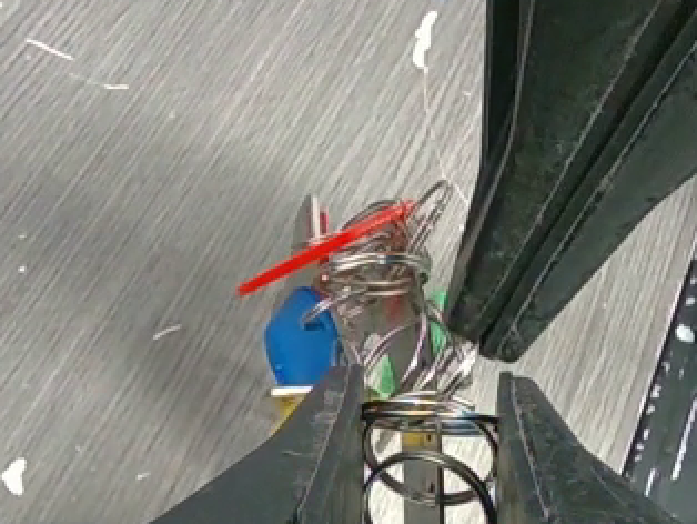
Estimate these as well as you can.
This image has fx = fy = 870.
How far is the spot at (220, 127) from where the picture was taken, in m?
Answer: about 0.338 m
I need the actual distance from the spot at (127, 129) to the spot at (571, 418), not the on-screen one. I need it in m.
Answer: about 0.200 m
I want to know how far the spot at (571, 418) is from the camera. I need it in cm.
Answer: about 33.2 cm
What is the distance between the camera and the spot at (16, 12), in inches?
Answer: about 13.1 in
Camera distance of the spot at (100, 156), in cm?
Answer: about 32.2 cm
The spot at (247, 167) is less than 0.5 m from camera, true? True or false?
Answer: true
